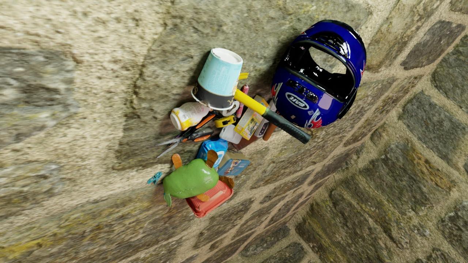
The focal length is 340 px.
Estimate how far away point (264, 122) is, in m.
1.191
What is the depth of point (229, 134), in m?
1.101
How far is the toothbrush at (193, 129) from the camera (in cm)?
97.2
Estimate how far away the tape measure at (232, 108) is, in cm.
99.3
